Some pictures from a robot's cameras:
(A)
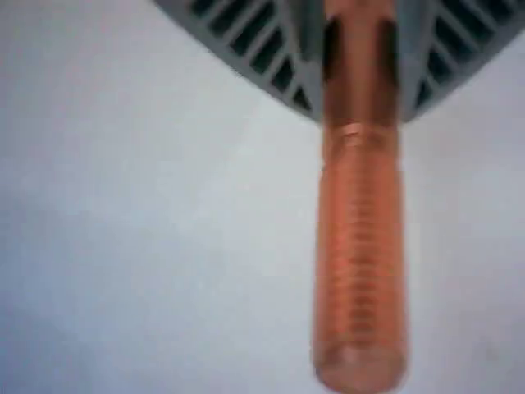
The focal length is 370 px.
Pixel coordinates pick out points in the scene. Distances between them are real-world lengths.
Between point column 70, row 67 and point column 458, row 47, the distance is 14 centimeters.
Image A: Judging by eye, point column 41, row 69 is 15 centimeters from the camera.
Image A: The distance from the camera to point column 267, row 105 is 15 centimeters.
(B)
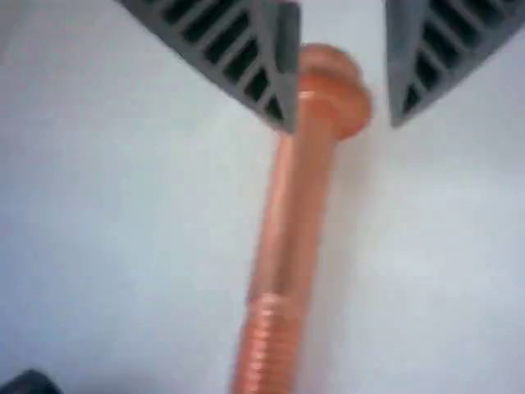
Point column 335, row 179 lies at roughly 17 centimeters from the camera.
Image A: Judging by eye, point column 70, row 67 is 15 centimeters from the camera.
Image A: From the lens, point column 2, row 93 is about 15 centimeters away.
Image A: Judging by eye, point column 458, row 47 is 7 centimeters from the camera.
